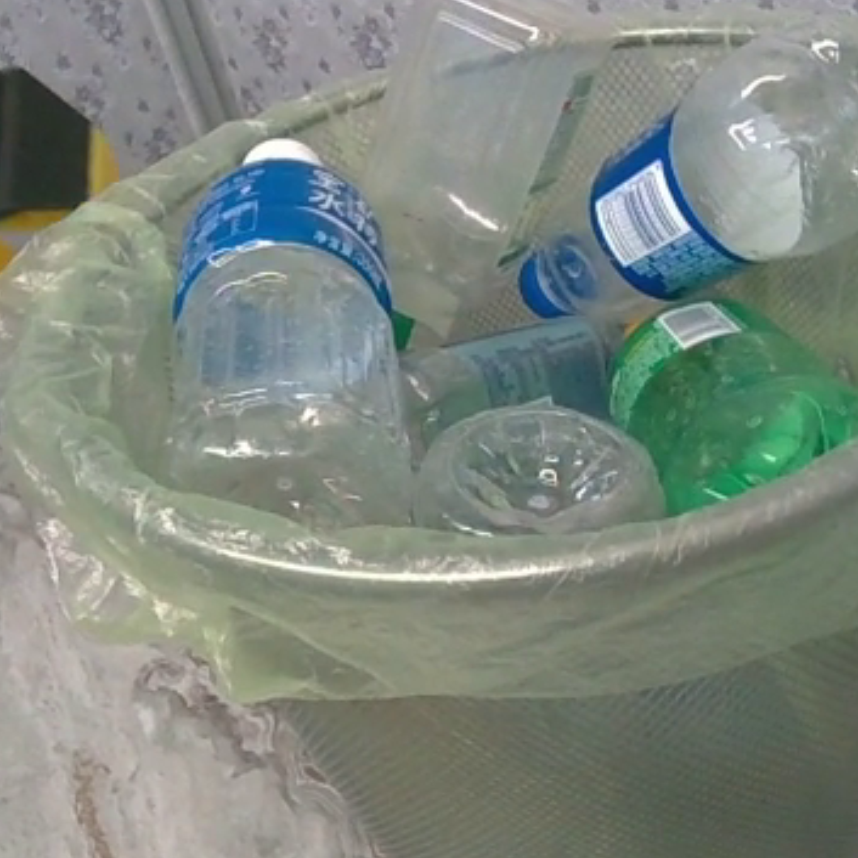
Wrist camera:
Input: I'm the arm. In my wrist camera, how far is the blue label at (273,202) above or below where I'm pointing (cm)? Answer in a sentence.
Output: The gripper-frame vertical offset from the gripper line to the blue label at (273,202) comes out to 1.2 centimeters up.
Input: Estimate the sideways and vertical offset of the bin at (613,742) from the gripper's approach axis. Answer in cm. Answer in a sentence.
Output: To line the gripper up with the bin at (613,742) in its own frame, it should move 4.3 centimeters right and 8.1 centimeters down.
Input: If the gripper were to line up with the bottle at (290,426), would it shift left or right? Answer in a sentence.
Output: Compared with the jaws, the bottle at (290,426) is off to the left.
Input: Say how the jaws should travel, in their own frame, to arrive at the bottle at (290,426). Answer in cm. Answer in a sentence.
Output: Using the gripper's own axes, the move from the fingertips to the bottle at (290,426) is 2.8 centimeters left, 2.2 centimeters down and 12.4 centimeters forward.
